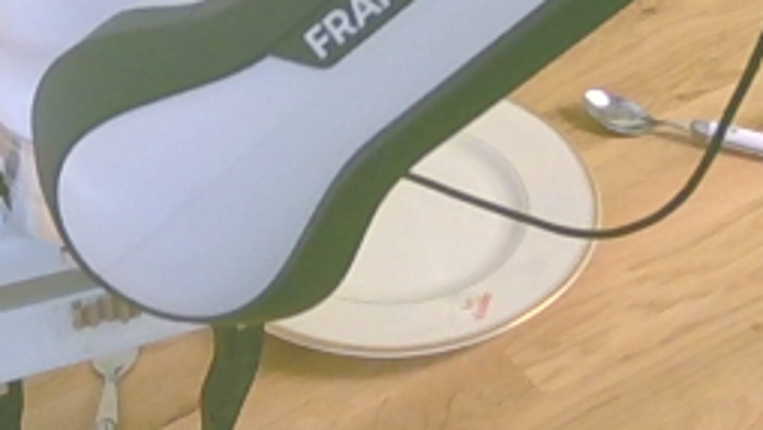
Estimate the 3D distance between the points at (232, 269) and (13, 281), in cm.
19.6
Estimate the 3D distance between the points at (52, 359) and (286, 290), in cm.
22.0
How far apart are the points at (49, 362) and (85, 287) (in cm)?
3.8
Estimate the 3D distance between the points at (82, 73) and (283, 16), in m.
0.07
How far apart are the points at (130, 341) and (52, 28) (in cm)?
17.1
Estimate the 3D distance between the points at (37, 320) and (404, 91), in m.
0.26
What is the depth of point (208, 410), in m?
0.58
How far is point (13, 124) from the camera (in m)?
0.43
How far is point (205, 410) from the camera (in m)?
0.58
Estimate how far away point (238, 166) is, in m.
0.30
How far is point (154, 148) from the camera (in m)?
0.30
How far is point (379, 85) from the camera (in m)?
0.29
